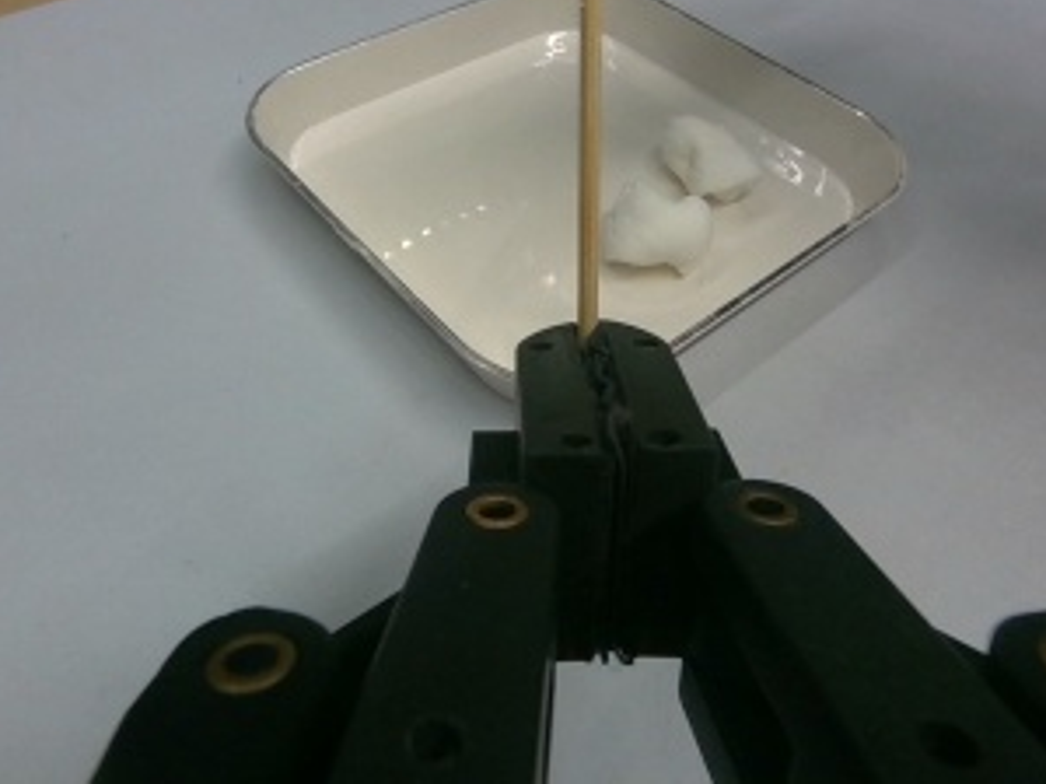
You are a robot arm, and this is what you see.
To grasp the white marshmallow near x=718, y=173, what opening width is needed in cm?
2.1 centimeters
